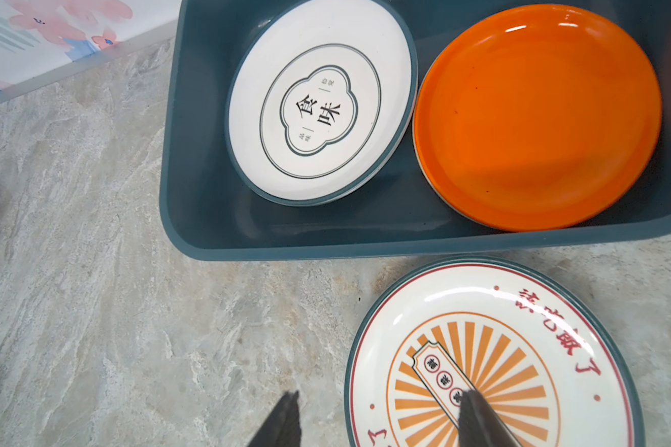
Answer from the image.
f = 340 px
**Question:** Say the robot moves its gripper 6 inches forward in the direction it's pointing. Would the fingertips end up past where they'd be level with the white cloud-emblem plate at (x=321, y=104)?
**Answer:** no

**Question:** Can you tell me whether the dark teal plastic bin at (x=194, y=126) or the orange plate at (x=536, y=115) is farther from the gripper's fingertips?
**Answer:** the dark teal plastic bin

**Question:** which way does the white cloud-emblem plate at (x=321, y=104) need to move to get to the dark teal plastic bin at (x=194, y=126)? left or right?
**Answer:** left

